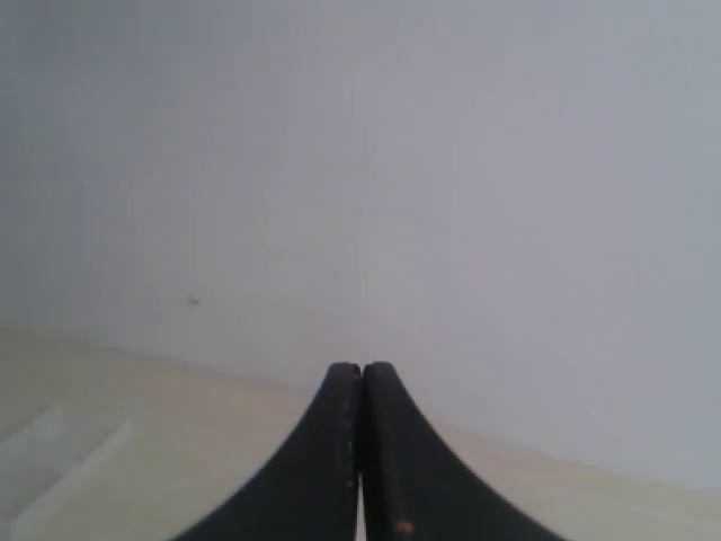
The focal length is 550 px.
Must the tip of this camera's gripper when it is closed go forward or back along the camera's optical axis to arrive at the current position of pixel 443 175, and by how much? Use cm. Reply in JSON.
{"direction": "forward", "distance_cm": 52.2}

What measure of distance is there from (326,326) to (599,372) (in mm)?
345

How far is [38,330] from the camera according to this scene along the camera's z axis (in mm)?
885

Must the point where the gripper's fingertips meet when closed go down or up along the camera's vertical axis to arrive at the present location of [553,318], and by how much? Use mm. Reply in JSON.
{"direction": "down", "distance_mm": 48}

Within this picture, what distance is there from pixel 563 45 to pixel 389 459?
0.574 metres

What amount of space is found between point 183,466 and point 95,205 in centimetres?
40.8

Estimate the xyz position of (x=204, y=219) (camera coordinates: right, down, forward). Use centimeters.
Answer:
(-21.4, -4.0, 77.1)

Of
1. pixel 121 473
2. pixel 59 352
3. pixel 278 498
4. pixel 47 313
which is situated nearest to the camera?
pixel 278 498

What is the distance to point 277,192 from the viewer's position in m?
0.719

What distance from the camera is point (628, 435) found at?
2.188 ft

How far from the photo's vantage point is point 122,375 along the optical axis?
31.01 inches

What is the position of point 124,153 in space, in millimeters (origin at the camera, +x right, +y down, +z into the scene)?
(-326, -132, 779)

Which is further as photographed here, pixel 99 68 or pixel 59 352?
pixel 59 352

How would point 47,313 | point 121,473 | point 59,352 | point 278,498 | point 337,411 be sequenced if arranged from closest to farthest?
point 278,498, point 337,411, point 121,473, point 59,352, point 47,313

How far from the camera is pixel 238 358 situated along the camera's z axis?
0.835m

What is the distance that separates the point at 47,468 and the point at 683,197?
2.418 feet

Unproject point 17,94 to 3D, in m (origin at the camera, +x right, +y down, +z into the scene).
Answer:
(-0.488, -0.220, 0.801)

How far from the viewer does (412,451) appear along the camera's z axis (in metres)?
0.081

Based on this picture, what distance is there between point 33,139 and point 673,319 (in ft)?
2.877

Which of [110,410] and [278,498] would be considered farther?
[110,410]

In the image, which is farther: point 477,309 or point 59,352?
point 59,352

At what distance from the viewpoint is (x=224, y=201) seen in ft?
2.461

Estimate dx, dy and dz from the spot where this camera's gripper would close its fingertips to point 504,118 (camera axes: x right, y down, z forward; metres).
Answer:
(0.156, -0.174, 0.484)

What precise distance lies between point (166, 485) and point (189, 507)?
45mm

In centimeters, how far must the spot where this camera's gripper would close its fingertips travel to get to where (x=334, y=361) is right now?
66.5

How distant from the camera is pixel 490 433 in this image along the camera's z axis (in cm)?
72.3

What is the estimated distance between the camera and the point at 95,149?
79.1 cm
